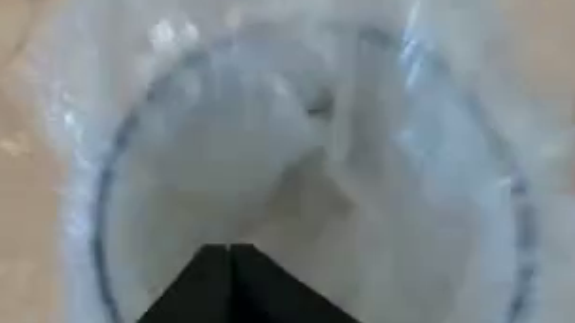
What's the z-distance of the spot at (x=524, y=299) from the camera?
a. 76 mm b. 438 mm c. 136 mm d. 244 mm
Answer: d
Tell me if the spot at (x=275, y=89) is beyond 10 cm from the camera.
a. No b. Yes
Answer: b
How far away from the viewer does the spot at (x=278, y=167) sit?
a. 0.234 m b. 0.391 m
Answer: a
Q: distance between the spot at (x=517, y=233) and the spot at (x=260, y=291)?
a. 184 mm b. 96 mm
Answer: a
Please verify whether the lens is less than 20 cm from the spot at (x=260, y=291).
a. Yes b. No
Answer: a
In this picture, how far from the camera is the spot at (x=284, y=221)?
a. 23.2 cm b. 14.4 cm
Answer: a
